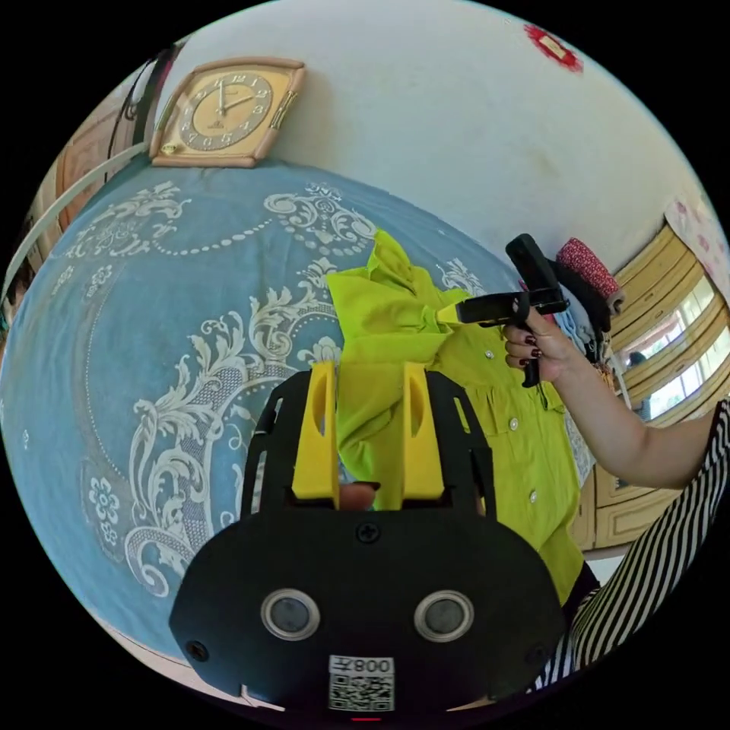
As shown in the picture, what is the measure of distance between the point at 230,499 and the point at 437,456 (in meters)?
0.18

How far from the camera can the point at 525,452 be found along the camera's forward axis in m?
0.34

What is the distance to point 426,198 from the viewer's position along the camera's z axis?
656 millimetres

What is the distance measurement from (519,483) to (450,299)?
0.39 meters

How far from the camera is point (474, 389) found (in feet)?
1.10

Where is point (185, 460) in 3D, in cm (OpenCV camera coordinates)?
(-16.1, 7.8, 13.6)

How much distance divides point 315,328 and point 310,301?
0.145ft

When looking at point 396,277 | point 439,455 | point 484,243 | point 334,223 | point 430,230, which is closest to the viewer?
point 439,455

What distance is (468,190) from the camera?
0.61m

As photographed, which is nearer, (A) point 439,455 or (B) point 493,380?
(A) point 439,455

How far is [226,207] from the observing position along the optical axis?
0.28 m

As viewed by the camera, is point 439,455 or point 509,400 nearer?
point 439,455

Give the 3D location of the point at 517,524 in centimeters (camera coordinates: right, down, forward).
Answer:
(25.6, 26.2, 25.5)

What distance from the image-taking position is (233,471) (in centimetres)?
15.2

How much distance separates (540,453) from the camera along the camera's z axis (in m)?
0.36

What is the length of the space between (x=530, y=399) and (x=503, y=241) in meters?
0.87

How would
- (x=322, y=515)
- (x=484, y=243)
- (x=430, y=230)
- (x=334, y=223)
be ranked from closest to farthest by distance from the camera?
(x=322, y=515) < (x=334, y=223) < (x=430, y=230) < (x=484, y=243)

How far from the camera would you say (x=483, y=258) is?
756 mm

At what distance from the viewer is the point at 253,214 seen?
0.30 meters

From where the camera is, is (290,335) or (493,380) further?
(493,380)

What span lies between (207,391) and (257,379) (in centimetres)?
5.2

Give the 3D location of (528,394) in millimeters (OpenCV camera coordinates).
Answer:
(385, 54, 426)

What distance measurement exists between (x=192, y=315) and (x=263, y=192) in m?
0.37
